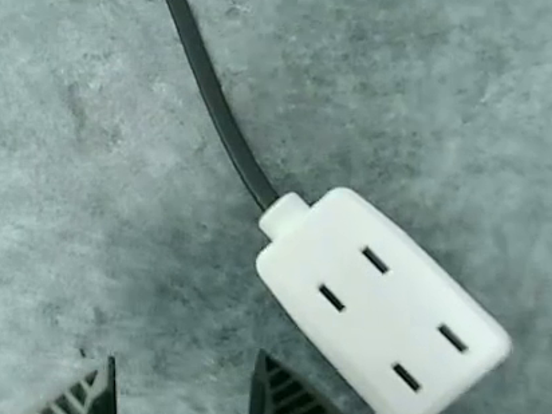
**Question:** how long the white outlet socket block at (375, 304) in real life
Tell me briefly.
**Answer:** Measured along its longest side, the white outlet socket block at (375, 304) is about 5.4 centimetres.

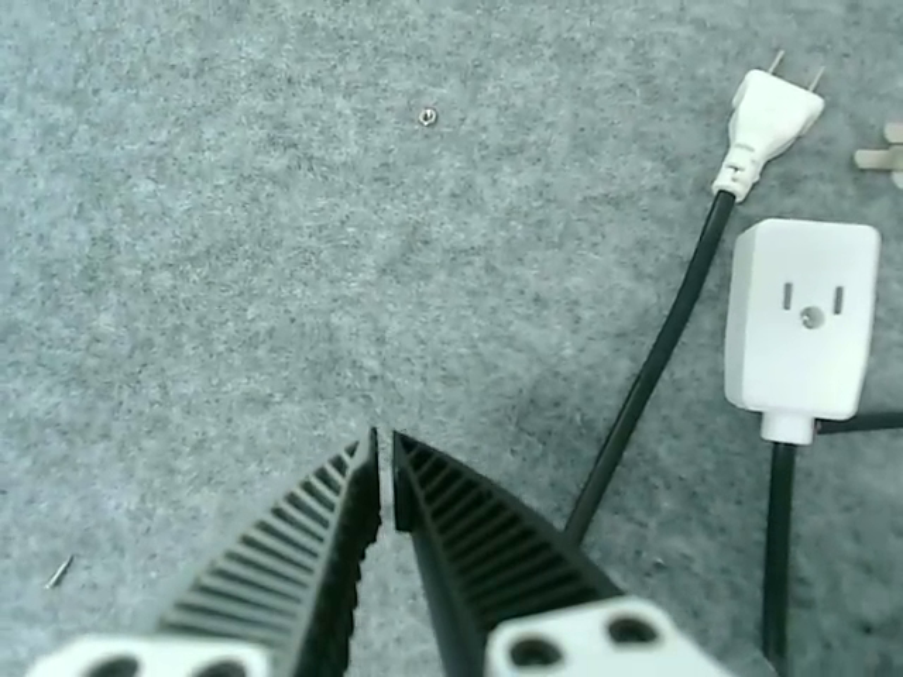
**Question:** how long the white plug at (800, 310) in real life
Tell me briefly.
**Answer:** Measured along its longest side, the white plug at (800, 310) is about 5.5 centimetres.

